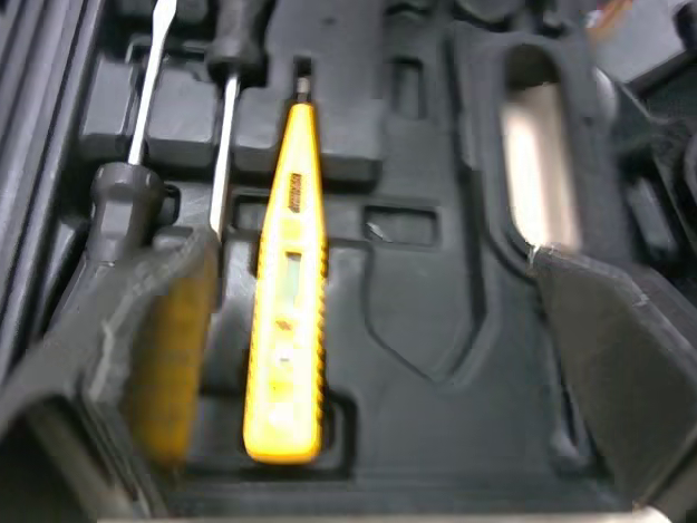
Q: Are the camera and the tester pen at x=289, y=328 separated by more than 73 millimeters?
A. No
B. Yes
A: B
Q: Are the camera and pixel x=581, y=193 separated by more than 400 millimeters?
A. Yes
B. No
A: B
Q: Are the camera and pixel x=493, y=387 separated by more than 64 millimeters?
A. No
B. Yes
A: B
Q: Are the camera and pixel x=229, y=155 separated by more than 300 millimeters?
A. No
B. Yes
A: A
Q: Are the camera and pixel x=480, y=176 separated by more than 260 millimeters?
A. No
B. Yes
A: A
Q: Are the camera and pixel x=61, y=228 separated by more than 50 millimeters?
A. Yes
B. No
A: A
